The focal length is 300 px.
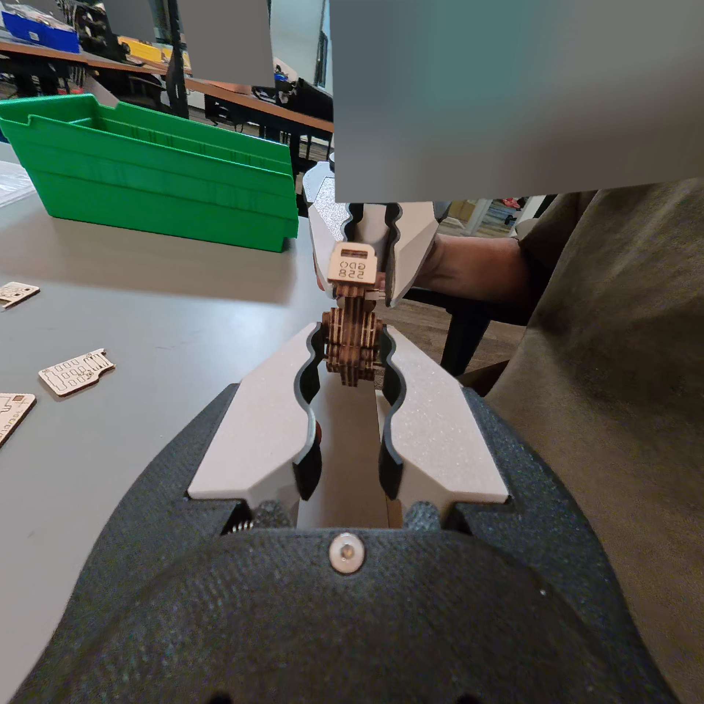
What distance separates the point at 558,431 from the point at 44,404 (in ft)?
1.072

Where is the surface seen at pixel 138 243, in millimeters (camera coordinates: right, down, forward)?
(-252, -128, 348)

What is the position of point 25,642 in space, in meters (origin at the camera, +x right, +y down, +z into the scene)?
(-0.126, 0.112, 0.113)

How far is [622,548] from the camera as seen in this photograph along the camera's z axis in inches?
5.24

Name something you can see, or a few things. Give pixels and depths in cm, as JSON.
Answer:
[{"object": "flat engraved plate", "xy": [354, 268], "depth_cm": 11.6}, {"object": "green bin", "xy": [152, 183], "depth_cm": 33.2}, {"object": "table", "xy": [171, 323], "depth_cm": 26.2}, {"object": "small layered wooden model", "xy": [352, 343], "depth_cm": 13.3}]

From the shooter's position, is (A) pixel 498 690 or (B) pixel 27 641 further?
(B) pixel 27 641

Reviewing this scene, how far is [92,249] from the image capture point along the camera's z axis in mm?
316

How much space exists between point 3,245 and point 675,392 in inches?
20.92

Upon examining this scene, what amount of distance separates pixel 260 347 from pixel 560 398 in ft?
0.787

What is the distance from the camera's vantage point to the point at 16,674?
4.24 inches

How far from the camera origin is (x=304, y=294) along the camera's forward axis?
0.353m

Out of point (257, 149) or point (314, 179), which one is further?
point (257, 149)

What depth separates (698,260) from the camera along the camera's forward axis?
0.484ft

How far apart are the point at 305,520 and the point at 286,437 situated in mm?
121

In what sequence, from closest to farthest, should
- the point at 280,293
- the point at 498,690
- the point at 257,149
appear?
the point at 498,690
the point at 280,293
the point at 257,149

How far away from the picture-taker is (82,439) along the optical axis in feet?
0.567

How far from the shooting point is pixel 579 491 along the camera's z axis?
0.531 feet

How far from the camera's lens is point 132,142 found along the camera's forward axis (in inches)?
11.89
